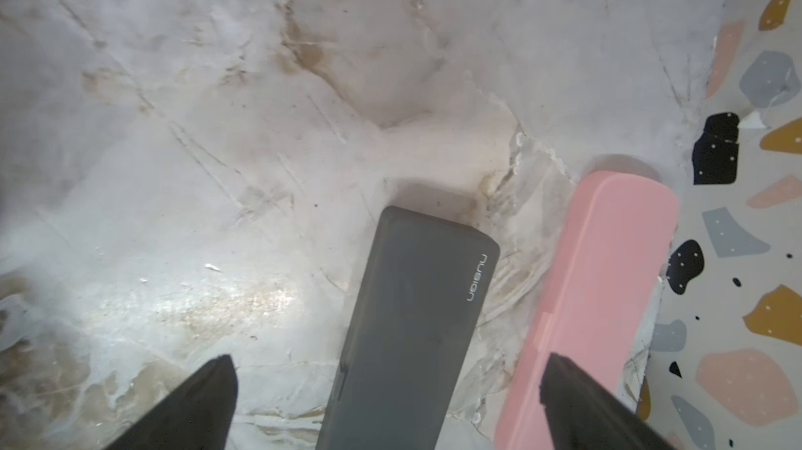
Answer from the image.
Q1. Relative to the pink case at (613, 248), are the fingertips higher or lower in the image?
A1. lower

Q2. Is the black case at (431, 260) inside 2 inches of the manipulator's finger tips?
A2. no

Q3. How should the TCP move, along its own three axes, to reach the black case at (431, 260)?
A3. 0.8 inches to the right / 1.0 inches down / 3.2 inches forward

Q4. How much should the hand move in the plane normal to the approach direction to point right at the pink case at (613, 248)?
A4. 5.7 inches to the right / 1.6 inches down

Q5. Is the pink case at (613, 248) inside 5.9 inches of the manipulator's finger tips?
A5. no

